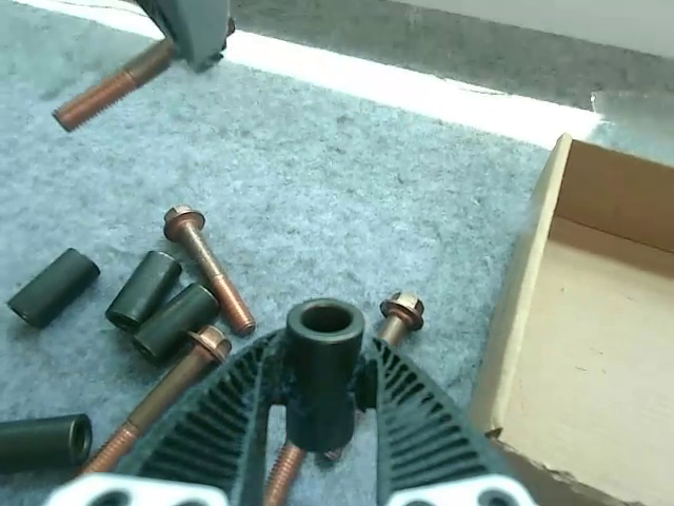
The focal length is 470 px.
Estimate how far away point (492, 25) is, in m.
0.40
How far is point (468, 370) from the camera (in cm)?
20.5
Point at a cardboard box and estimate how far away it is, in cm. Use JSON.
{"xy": [574, 394], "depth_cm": 19.8}
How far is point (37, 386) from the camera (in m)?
0.19
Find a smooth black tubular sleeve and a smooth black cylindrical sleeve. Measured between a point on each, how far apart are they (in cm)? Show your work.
Smooth black tubular sleeve: at (45, 443), depth ≈ 16.5 cm
Smooth black cylindrical sleeve: at (40, 300), depth ≈ 20.1 cm
Difference in the image plane ≈ 5.2 cm
Depth difference = 20.1 − 16.5 = 3.6 cm
Straight-line distance = √(difference in the image plane² + depth difference²) = √(5.2² + 3.6²) = 6.3 cm
